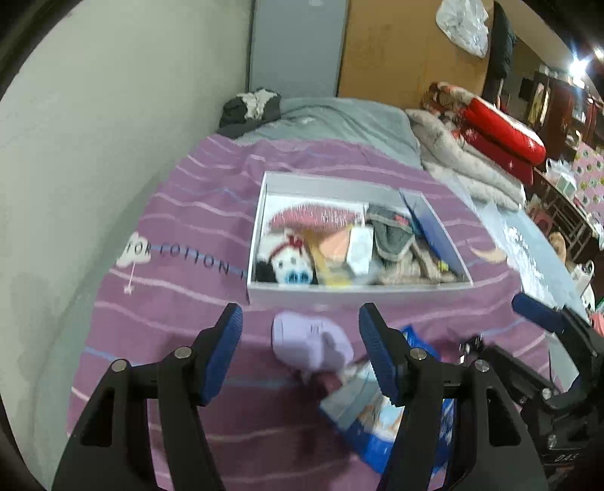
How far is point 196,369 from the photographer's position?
0.07 metres

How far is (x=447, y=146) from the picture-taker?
1.987 ft

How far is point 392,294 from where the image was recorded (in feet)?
0.70

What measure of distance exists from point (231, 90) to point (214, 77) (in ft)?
0.64

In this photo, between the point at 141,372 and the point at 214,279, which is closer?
the point at 141,372

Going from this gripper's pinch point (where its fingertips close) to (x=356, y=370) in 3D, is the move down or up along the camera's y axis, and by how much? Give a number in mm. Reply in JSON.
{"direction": "down", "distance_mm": 55}

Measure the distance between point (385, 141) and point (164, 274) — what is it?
2.500 feet

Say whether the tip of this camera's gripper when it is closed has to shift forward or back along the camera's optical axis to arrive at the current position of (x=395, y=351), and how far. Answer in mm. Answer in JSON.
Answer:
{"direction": "back", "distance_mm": 56}

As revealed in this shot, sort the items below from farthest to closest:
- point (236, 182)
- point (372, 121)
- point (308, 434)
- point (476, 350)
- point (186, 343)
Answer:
1. point (372, 121)
2. point (236, 182)
3. point (476, 350)
4. point (186, 343)
5. point (308, 434)

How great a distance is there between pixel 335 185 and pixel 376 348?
0.29m

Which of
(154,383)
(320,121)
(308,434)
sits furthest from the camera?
(320,121)

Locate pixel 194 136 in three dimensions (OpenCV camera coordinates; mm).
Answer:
(-308, -330, 574)

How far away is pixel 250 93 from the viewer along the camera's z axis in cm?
78.1

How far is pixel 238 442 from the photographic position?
11.8cm

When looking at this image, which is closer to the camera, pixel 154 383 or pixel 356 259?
pixel 154 383

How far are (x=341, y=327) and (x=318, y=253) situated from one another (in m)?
0.08

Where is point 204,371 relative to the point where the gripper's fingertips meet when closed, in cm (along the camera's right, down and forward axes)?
(-3.1, 0.6, -6.6)

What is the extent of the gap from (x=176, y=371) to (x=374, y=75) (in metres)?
1.20

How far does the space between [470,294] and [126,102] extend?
0.64 metres

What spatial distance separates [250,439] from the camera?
0.12 m

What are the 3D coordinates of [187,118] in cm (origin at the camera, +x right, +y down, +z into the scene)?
(-30.5, -35.8, 51.0)

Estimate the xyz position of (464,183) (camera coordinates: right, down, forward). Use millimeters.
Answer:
(613, -242, 676)

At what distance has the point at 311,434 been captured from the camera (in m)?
0.14

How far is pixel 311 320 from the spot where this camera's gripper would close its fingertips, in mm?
73

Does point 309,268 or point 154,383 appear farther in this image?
point 309,268

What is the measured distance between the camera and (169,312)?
17.0cm

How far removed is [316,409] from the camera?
0.15 metres
